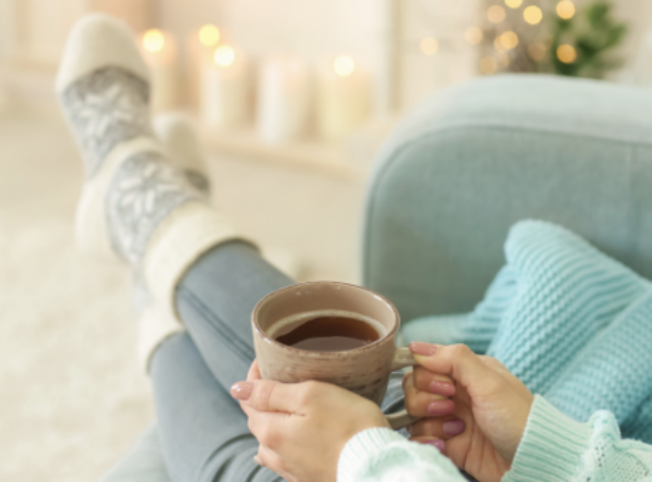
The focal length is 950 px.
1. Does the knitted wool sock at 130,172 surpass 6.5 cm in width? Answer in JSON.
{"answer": true}
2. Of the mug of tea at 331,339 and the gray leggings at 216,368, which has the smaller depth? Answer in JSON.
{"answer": "mug of tea"}
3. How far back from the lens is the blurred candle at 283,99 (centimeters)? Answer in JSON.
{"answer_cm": 186.0}
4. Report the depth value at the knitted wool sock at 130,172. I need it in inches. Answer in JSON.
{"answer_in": 38.8}
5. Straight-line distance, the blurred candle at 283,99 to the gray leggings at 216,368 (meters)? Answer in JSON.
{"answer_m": 1.130}
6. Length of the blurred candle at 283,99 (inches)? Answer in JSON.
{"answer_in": 6.6}
